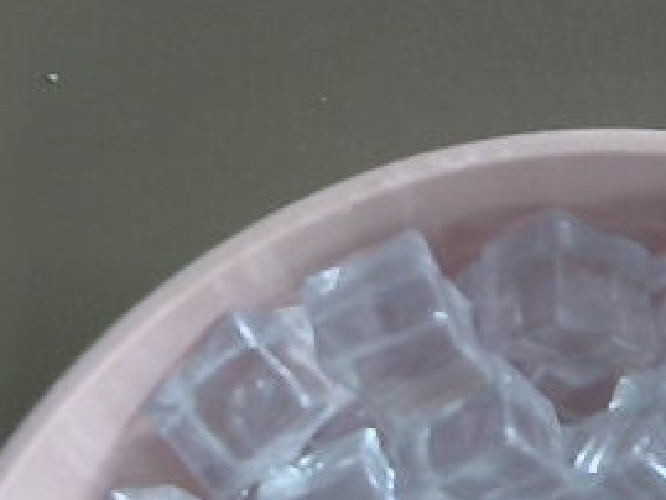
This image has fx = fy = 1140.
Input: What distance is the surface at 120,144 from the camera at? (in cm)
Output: Around 26.3cm
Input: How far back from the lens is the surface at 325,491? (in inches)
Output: Around 7.6in
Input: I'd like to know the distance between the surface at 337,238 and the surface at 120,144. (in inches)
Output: Around 3.7in
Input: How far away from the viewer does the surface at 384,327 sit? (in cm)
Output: Around 19.0cm
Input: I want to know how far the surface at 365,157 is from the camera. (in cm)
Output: Around 25.8cm
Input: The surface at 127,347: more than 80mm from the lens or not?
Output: Yes
